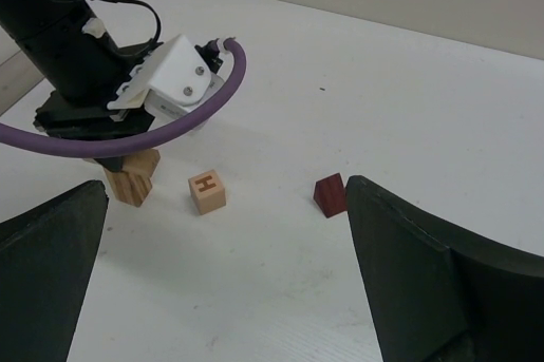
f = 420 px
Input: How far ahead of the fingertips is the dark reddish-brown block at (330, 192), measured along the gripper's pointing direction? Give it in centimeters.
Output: Moving straight along its axis, the tool tip reaches the level of the dark reddish-brown block at (330, 192) after 14.7 centimeters.
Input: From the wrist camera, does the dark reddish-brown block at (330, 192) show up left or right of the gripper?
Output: To grasp the dark reddish-brown block at (330, 192), the jaws have to slide right.
